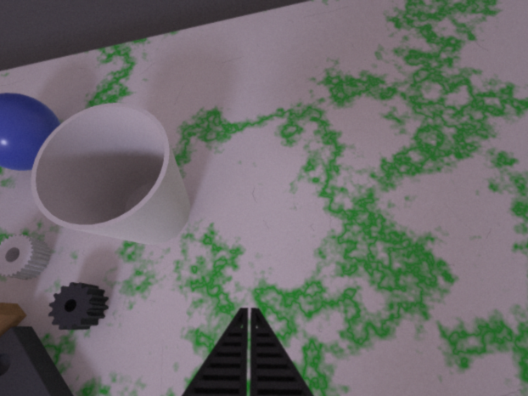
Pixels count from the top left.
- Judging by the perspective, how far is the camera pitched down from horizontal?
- 68°.
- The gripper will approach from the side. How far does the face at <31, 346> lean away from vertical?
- 0°.
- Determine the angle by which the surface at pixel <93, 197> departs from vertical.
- 9°.
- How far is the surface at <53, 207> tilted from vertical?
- 9°.
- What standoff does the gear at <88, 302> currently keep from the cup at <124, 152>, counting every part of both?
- 0.042 meters.
